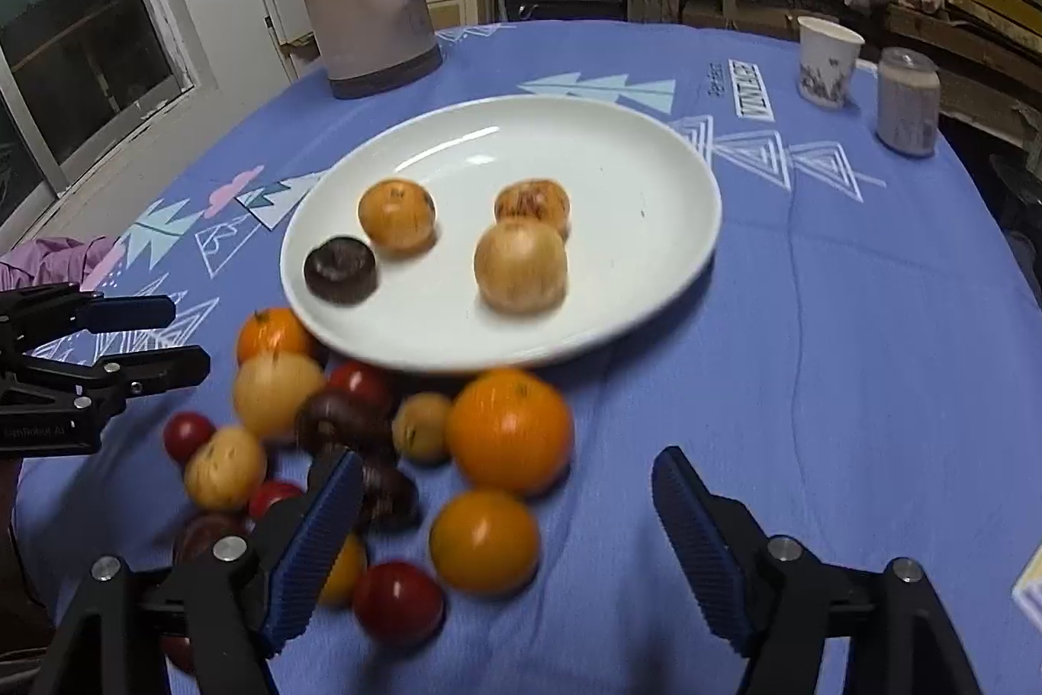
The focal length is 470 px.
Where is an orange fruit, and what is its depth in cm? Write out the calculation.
Position in the image: (506, 426)
Opposite edges: (448, 418), (572, 443)
Size in pixels = √((572 - 448)² + (443 - 418)²) = 126 px
True size ≈ 4.5 cm
Distance = focal length · true size / size in pixels = 470 · 4.5 / 126 = 16.8 cm
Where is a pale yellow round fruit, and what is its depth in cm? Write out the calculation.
Position in the image: (519, 253)
Opposite edges: (520, 218), (520, 313)
Size in pixels = 313 - 218 = 95 px
True size ≈ 4.4 cm
Distance = focal length · true size / size in pixels = 470 · 4.4 / 95 = 21.8 cm
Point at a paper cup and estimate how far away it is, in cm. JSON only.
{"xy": [828, 47], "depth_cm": 30.3}
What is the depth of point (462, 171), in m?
0.326
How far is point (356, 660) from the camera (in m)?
0.140
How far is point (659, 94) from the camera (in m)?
0.390
